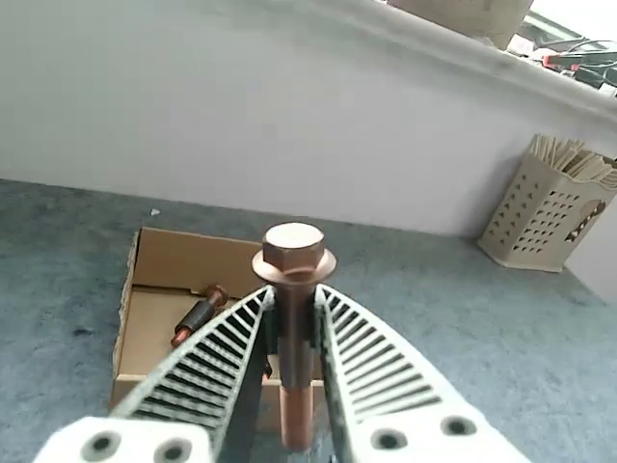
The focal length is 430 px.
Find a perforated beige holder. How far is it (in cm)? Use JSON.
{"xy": [547, 209], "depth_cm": 61.9}
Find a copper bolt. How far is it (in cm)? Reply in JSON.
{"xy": [293, 317], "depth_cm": 11.9}
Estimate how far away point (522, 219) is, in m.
0.64
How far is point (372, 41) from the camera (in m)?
0.48
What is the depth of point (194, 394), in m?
0.09
